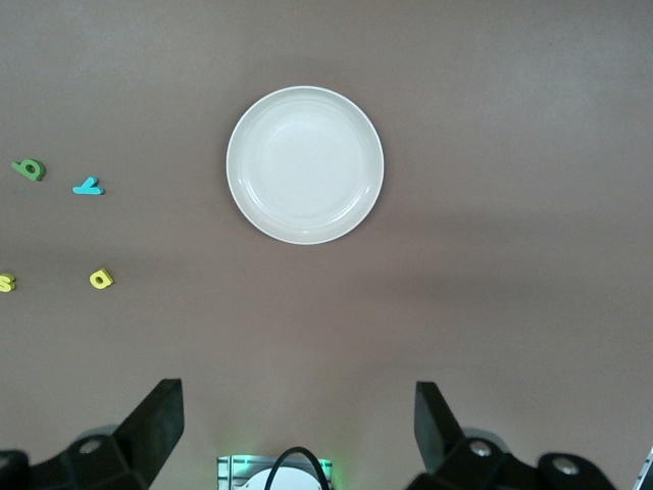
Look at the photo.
In gripper-forward terms, how far away is the beige plate near <304, 164> from the tips in inches? Answer: 14.5
Vertically, in the gripper's view, how far is the beige plate near <304, 164> from the jaws' center line in inches? Count up as positive. Answer: +4.9
